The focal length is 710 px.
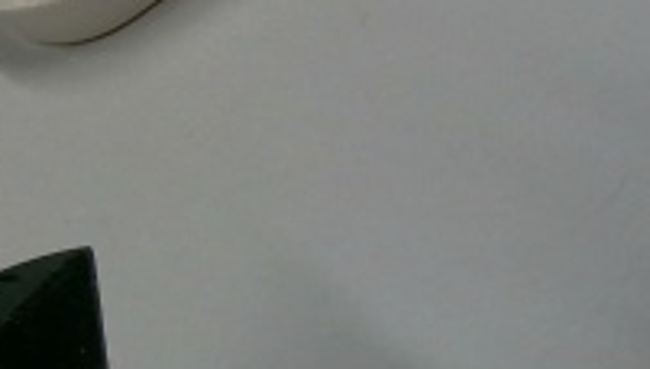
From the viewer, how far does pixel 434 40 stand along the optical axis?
0.544 feet

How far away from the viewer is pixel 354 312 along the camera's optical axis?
12.6cm

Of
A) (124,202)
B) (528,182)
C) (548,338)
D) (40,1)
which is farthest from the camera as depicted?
(40,1)

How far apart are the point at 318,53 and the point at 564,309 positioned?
0.087 m

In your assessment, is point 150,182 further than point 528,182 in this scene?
Yes

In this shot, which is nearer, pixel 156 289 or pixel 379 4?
pixel 156 289

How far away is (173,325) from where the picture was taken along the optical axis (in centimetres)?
13.3

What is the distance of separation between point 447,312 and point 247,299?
0.038 m

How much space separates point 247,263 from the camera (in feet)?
0.454

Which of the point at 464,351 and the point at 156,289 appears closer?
the point at 464,351

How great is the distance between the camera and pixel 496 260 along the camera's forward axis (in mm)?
126

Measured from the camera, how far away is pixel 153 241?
14.7 cm

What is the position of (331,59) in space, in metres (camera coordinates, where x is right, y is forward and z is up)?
(0.002, 0.169, 0.029)

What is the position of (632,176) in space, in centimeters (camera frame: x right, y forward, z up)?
(5.9, 13.1, 0.2)

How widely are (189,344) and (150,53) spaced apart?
8.7 cm

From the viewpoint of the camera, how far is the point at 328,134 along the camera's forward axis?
15.5 centimetres

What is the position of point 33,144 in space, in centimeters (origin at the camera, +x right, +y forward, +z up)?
(-6.9, 17.4, 0.9)

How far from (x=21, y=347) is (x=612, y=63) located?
12.8 cm

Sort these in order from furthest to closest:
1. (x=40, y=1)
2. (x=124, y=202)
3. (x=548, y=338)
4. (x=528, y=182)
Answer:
(x=40, y=1) → (x=124, y=202) → (x=528, y=182) → (x=548, y=338)

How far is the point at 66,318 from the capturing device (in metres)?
0.084

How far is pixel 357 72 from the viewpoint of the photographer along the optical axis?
16.5 cm

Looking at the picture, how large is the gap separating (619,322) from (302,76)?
0.299 ft

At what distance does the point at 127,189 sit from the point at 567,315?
0.097m
